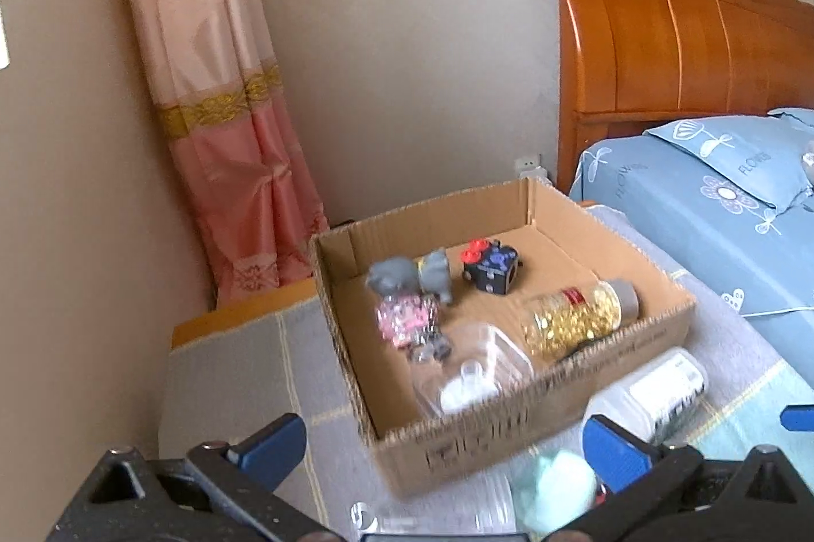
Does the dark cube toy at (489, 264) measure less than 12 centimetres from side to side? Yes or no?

yes

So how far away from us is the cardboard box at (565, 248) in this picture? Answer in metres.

0.433 metres or so.

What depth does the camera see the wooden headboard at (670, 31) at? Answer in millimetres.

856 millimetres.

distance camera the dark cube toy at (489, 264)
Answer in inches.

Around 15.1 inches.

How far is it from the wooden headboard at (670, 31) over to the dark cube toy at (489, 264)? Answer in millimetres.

About 1056 millimetres.

